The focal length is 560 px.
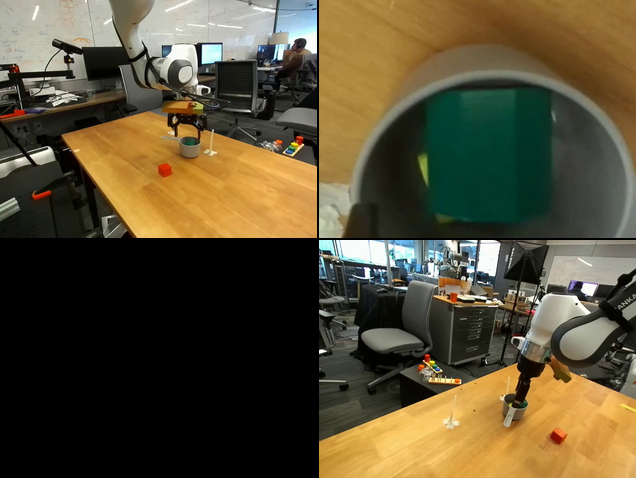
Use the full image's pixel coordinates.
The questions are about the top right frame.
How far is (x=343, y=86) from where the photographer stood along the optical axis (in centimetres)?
21.6

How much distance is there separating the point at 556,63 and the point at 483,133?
0.205 ft

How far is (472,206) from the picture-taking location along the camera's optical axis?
0.18 metres

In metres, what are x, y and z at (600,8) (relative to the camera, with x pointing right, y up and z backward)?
(0.044, 0.040, -0.213)

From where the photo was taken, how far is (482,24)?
0.694ft

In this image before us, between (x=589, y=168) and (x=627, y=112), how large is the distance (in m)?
0.04

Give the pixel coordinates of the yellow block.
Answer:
[423,168]

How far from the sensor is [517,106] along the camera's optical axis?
0.17 meters

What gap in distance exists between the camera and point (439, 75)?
0.532 feet

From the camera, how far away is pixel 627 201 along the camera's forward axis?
170 mm

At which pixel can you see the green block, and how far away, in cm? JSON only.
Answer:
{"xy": [485, 156], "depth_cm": 17.1}

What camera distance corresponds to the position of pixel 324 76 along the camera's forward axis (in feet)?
0.70

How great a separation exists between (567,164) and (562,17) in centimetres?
5.4

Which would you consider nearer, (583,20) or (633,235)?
(633,235)

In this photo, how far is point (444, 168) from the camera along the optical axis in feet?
0.57

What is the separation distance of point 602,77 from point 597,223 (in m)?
0.06

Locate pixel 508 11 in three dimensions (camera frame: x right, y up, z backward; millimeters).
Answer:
(11, 39, -210)
